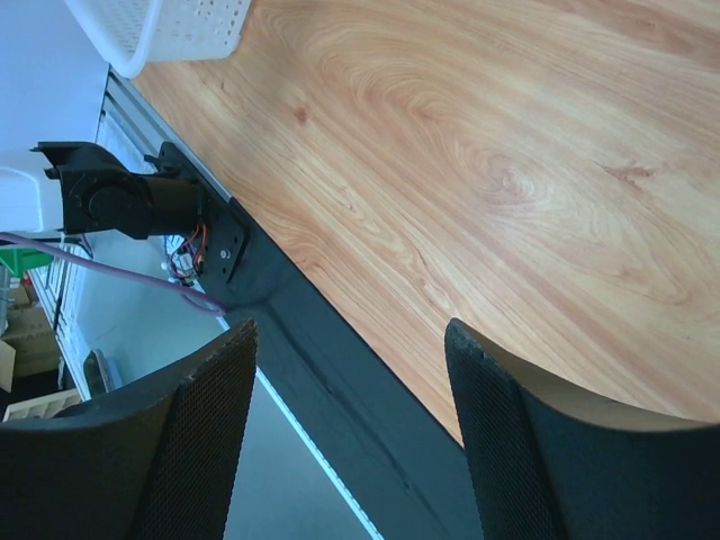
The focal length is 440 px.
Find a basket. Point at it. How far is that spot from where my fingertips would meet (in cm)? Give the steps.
Where the fingertips would meet: at (351, 327), depth ≈ 14.9 cm
Basket: at (153, 30), depth ≈ 34.0 cm
Forward = object depth - fingertip depth = 34.0 - 14.9 = 19.1 cm
Right of the fingertips ≈ -15.8 cm
Down from the fingertips ≈ -20.7 cm
Distance = √(forward² + right² + down²) = √(19.1² + (-15.8)² + (-20.7)²) = 32.3 cm
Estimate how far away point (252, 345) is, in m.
0.140
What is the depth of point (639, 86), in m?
0.220
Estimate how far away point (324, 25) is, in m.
0.356
